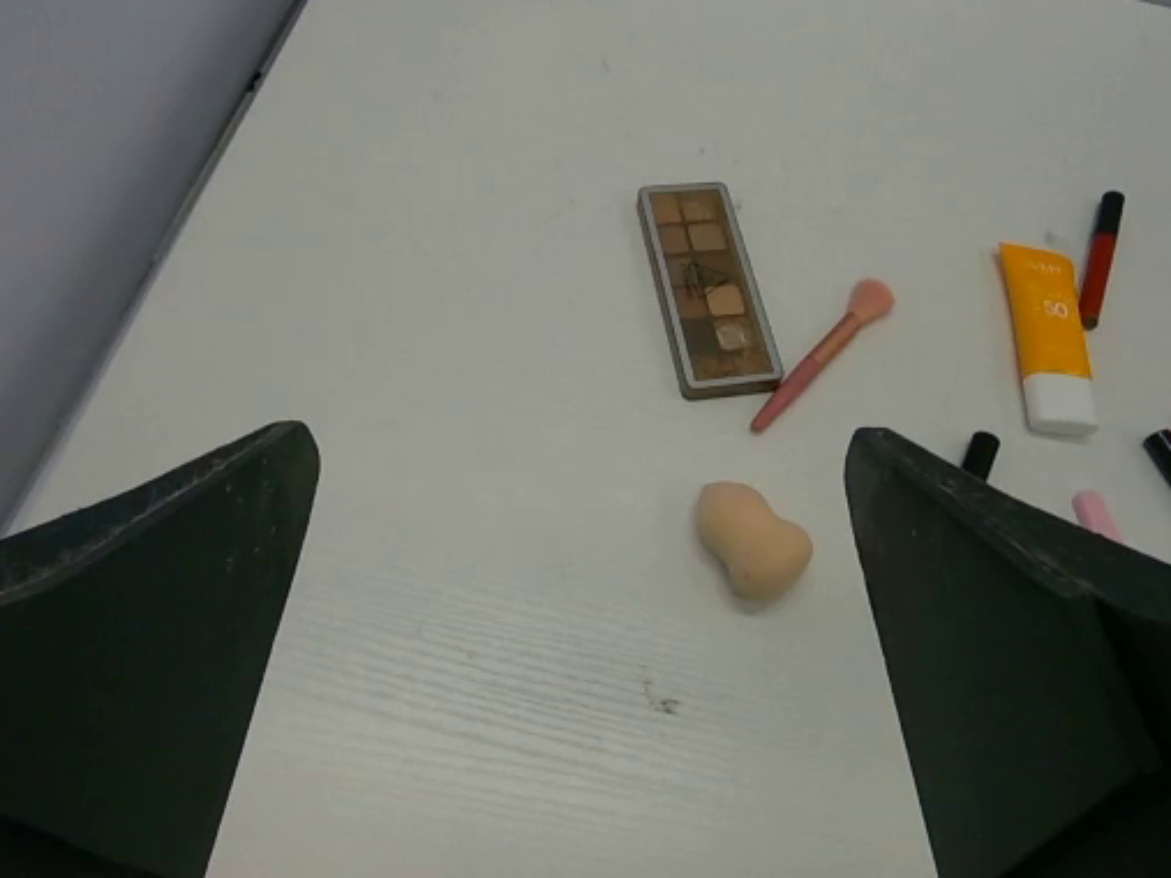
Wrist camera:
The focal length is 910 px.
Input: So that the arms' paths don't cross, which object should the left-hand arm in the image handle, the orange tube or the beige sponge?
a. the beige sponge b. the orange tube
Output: a.
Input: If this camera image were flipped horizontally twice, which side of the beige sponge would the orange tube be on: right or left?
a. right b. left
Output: a.
